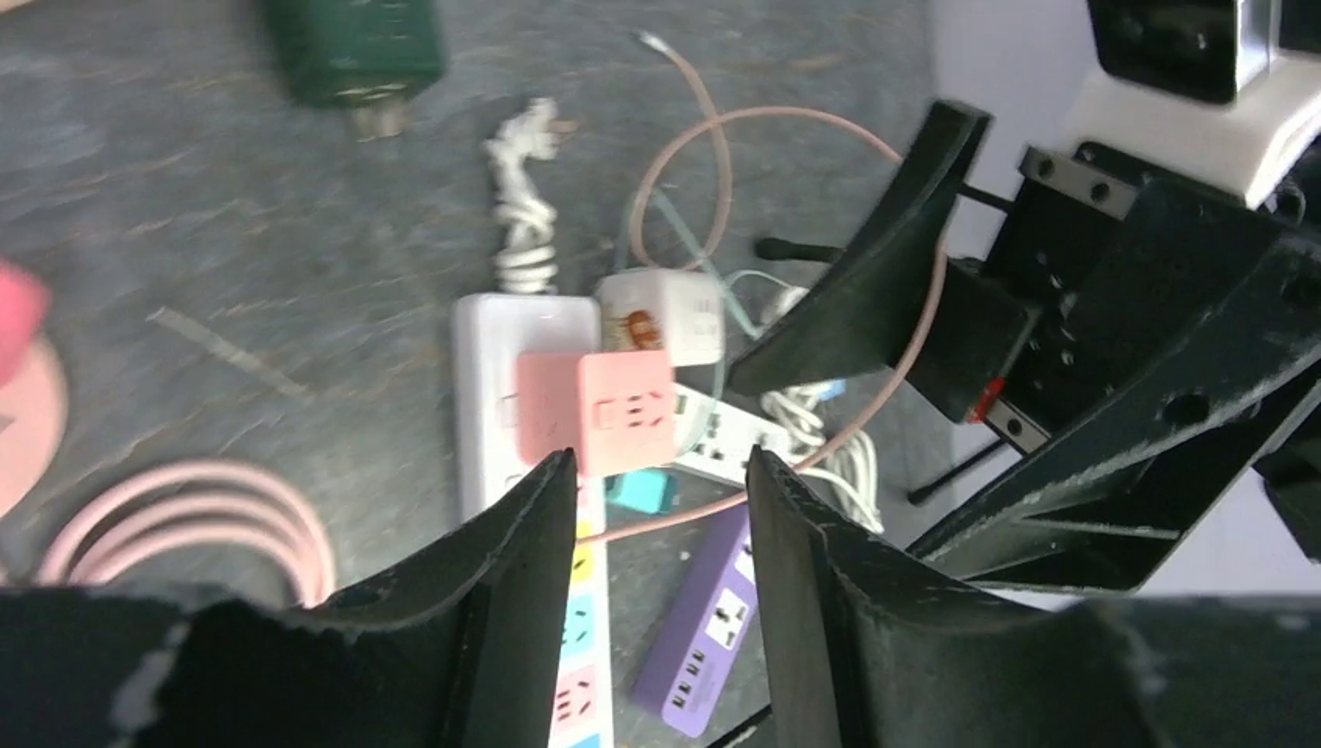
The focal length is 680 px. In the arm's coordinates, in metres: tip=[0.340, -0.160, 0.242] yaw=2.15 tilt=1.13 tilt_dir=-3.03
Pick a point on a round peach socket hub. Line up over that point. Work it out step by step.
Round peach socket hub: at (35, 396)
Going straight down, the gripper lands at: (327, 436)
Error right in the picture ≈ -0.102 m
Error up in the picture ≈ 0.016 m
Picture right, in the arm's axes = (cos(yaw), sin(yaw)) = (cos(2.15), sin(2.15)) = (-0.547, 0.837)
Picture up, in the arm's axes = (-sin(yaw), cos(yaw)) = (-0.837, -0.547)
Move = error right * picture right + error up * picture up = -0.102 * (-0.547, 0.837) + 0.016 * (-0.837, -0.547) = (0.042, -0.094) m
New position = tip + move = (0.340, -0.160) + (0.042, -0.094) = (0.382, -0.254) m
Distance to move = sqrt(0.042^2 + (-0.094)^2) = 0.103 m
Lined up before the move (within 0.02 m)? 0.103 >= 0.02, so no
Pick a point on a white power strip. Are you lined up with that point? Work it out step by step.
White power strip: at (740, 429)
Going straight down, the gripper lands at: (327, 436)
Error right in the picture ≈ 0.259 m
Error up in the picture ≈ 0.000 m
Picture right, in the arm's axes = (cos(yaw), sin(yaw)) = (cos(2.15), sin(2.15)) = (-0.547, 0.837)
Picture up, in the arm's axes = (-sin(yaw), cos(yaw)) = (-0.837, -0.547)
Move = error right * picture right + error up * picture up = 0.259 * (-0.547, 0.837) + 0.000 * (-0.837, -0.547) = (-0.142, 0.217) m
New position = tip + move = (0.340, -0.160) + (-0.142, 0.217) = (0.198, 0.057) m
Distance to move = sqrt((-0.142)^2 + 0.217^2) = 0.259 m
Lined up (within 0.02 m)? 0.259 >= 0.02, so no
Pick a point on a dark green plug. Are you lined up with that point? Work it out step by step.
Dark green plug: at (360, 55)
Going straight down, the gripper lands at: (327, 436)
Error right in the picture ≈ -0.010 m, after correcting for the viewing angle (in raw pixels, the point is right of the landing spot)
Error up in the picture ≈ 0.157 m
Picture right, in the arm's axes = (cos(yaw), sin(yaw)) = (cos(2.15), sin(2.15)) = (-0.547, 0.837)
Picture up, in the arm's axes = (-sin(yaw), cos(yaw)) = (-0.837, -0.547)
Move = error right * picture right + error up * picture up = -0.010 * (-0.547, 0.837) + 0.157 * (-0.837, -0.547) = (-0.126, -0.094) m
New position = tip + move = (0.340, -0.160) + (-0.126, -0.094) = (0.214, -0.254) m
Distance to move = sqrt((-0.126)^2 + (-0.094)^2) = 0.157 m
Lined up (within 0.02 m)? 0.157 >= 0.02, so no
